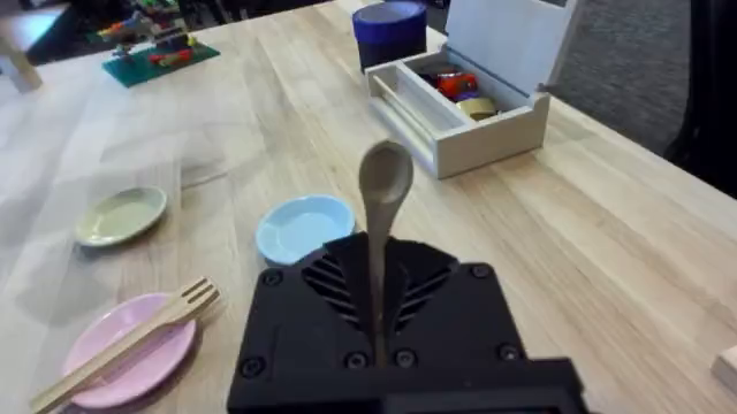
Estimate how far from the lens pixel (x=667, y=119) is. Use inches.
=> Approx. 76.5 in.
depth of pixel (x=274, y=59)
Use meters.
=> Approx. 0.674 m.
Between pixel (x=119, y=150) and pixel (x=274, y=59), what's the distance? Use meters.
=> Approx. 0.282 m.
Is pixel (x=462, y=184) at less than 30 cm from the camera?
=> No.
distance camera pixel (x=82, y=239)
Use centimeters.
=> Approx. 35.4 cm.
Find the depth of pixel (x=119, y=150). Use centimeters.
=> Approx. 49.7 cm.
